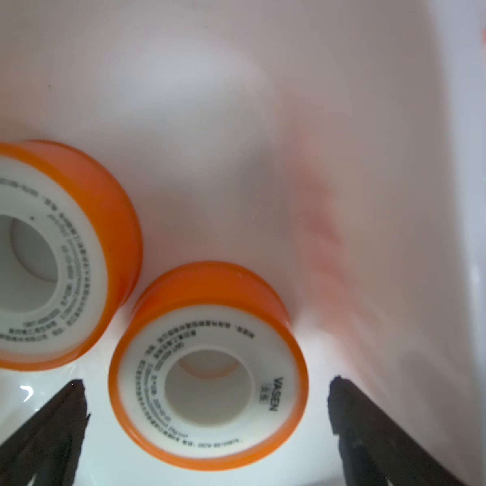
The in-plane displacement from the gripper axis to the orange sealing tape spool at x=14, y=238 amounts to 7.3 centimetres to the left and 4.4 centimetres up.
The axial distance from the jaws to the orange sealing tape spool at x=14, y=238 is 2.5 centimetres.
